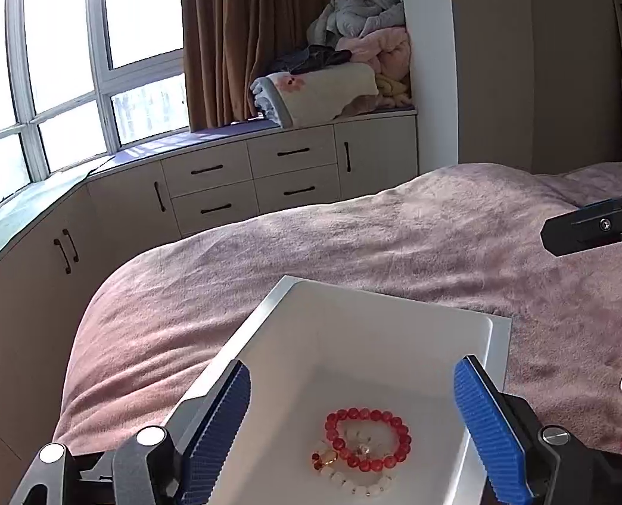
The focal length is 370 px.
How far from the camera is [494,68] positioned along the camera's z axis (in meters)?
1.106

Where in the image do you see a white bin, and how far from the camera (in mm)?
(375, 313), 281 mm

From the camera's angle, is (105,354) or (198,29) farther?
(198,29)

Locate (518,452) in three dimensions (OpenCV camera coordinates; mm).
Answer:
(49, 48, 67)

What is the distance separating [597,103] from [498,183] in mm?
1513

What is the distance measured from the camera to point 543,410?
0.804ft

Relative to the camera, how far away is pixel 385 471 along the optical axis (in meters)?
0.239

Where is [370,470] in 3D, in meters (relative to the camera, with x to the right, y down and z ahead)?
(0.042, 0.166, 0.241)

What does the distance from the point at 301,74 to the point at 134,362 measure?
1289mm

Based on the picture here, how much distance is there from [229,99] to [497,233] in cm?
161.1

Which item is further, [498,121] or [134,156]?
[134,156]

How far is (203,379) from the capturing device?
226 mm

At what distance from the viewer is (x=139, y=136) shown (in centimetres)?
189.5

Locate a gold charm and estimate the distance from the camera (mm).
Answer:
(330, 458), 255 mm

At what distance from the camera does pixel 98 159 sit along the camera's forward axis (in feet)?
5.776

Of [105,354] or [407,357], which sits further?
[105,354]

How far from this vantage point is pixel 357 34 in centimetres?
139.2

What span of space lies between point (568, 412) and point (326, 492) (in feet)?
0.712

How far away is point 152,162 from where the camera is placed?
1.362 metres

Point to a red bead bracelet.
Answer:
(367,439)
